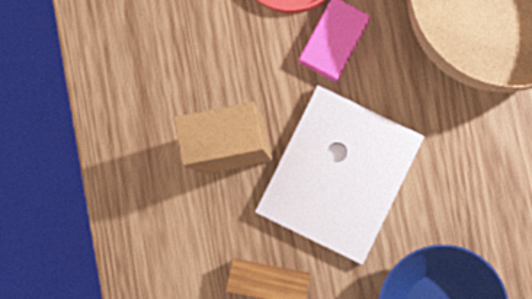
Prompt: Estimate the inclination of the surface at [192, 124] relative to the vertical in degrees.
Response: 90 deg.

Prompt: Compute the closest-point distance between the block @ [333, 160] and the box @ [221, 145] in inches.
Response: 0.4 in.

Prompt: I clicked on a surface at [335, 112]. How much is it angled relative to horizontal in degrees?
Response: 0 deg.

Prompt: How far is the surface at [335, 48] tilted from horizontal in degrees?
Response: 0 deg.

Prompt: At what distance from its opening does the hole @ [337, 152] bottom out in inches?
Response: 0.7 in.

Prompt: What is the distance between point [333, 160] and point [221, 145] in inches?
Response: 7.2 in.

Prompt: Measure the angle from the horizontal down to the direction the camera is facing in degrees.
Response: 83 deg.

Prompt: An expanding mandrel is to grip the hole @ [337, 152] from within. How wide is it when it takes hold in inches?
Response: 1.0 in.

